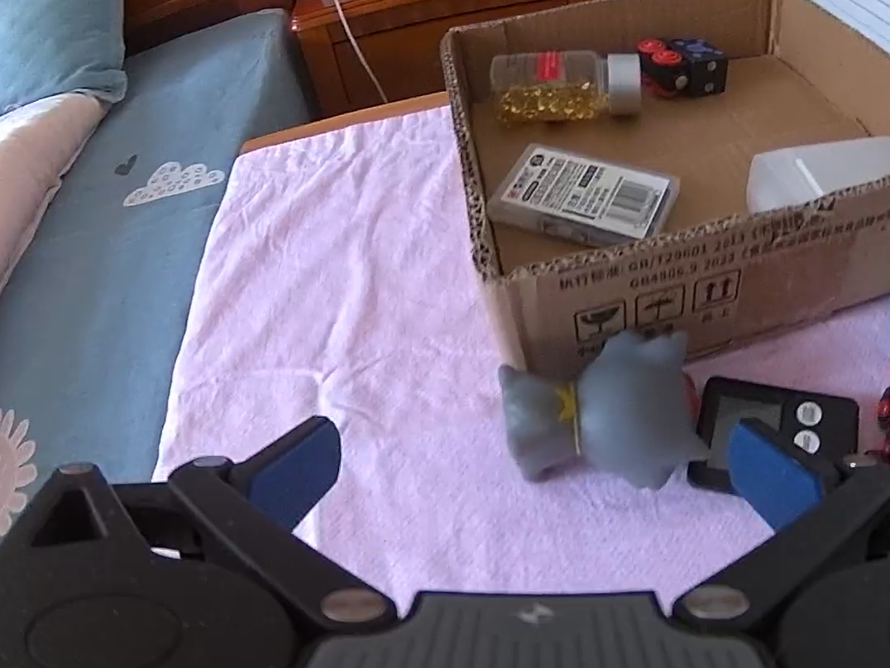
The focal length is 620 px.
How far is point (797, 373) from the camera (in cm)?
25.7
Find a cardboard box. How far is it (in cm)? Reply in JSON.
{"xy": [728, 276], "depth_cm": 23.3}
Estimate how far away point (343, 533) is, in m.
0.229
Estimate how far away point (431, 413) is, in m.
0.266
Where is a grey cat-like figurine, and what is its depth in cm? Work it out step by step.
Location: (626, 417)
Edges: (506, 435), (689, 401)
Size in the image = sqrt((689 - 506)^2 + (435 - 401)^2) = 186 px
Actual size: about 6.7 cm
Depth = focal length * actual size / size in the image = 620 * 6.7 / 186 = 22.3 cm
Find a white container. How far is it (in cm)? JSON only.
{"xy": [796, 175], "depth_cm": 26.3}
